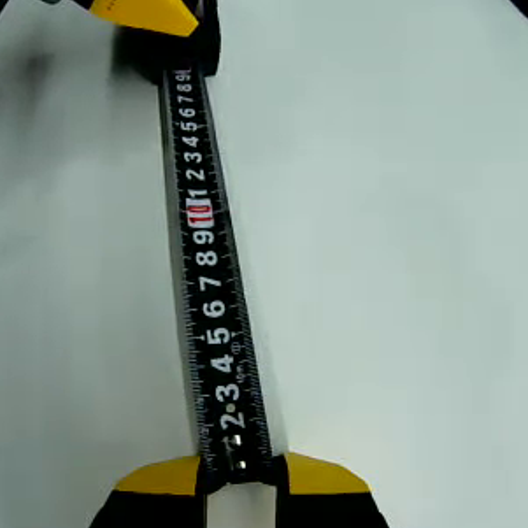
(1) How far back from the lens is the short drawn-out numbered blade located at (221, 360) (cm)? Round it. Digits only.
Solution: 12
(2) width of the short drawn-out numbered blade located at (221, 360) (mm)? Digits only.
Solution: 23
